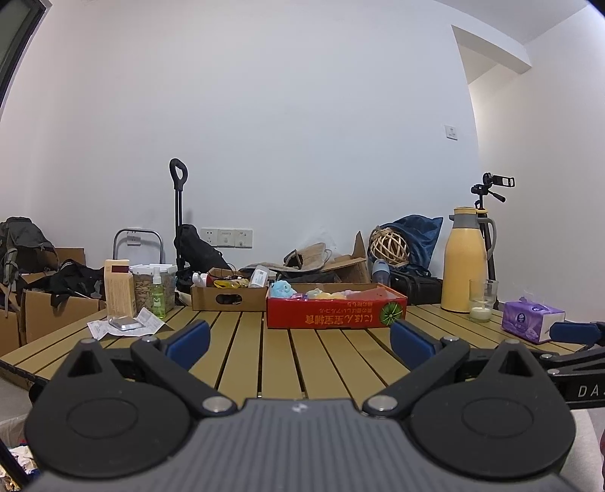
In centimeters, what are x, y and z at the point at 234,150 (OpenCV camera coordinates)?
(-33.2, -51.1, 132.2)

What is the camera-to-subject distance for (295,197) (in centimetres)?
136.7

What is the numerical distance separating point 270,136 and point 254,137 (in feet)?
0.270

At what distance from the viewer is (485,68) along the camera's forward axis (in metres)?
2.120

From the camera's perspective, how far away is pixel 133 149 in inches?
49.18

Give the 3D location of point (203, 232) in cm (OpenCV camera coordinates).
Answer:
(-47.6, -10.1, 132.7)

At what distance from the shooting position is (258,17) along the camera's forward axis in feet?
4.210

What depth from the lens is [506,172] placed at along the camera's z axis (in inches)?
81.35

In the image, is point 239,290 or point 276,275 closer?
point 239,290

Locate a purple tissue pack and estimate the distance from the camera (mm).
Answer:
(533, 321), 425 mm

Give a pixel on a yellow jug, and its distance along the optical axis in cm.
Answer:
[466,260], 70.8 cm

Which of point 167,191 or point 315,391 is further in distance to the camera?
point 167,191

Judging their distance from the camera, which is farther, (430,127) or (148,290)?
(430,127)

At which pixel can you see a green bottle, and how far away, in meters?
[157, 295], 0.637 meters

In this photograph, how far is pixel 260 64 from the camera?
51.52 inches

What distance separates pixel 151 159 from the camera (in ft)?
4.163

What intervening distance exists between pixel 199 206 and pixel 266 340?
38.34 inches

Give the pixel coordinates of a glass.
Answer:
[482,300]

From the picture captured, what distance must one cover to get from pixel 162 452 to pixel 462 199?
1782 millimetres

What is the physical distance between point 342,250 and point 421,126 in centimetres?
88.1

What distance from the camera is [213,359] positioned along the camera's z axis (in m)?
0.434
